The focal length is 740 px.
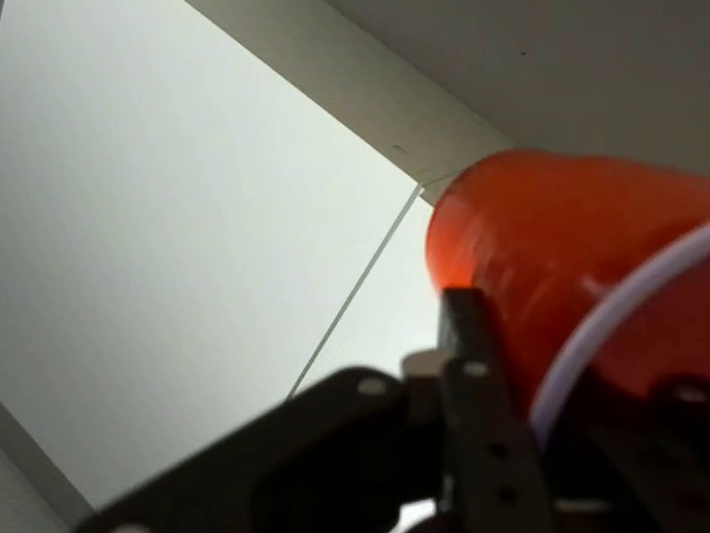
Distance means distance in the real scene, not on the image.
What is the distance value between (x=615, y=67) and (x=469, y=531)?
830 millimetres

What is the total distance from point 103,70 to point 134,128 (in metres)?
0.092

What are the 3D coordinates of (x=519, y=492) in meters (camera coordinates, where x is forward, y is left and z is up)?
(0.090, -0.020, -0.027)

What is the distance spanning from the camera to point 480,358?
132mm

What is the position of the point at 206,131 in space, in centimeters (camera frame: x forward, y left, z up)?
(91.2, 18.5, 16.7)

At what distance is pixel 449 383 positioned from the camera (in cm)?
12.2

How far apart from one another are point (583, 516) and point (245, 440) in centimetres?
4.7

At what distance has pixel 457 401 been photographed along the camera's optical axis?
4.56 inches

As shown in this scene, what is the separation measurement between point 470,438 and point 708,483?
0.029m

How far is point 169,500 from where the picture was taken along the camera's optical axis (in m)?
0.093

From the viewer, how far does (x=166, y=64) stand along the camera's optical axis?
0.920m

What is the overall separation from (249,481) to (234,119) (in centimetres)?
82.4

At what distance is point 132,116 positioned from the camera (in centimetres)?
97.8

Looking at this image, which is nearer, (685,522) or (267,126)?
(685,522)

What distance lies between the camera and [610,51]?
2.706 ft

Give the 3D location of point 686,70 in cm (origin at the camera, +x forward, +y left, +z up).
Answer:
(78.2, -34.3, 20.4)

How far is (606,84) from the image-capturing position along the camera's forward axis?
2.739 feet

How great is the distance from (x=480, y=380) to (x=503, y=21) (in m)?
0.839

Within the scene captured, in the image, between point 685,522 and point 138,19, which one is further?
point 138,19

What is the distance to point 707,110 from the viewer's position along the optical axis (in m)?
0.782

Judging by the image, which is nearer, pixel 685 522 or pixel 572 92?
pixel 685 522
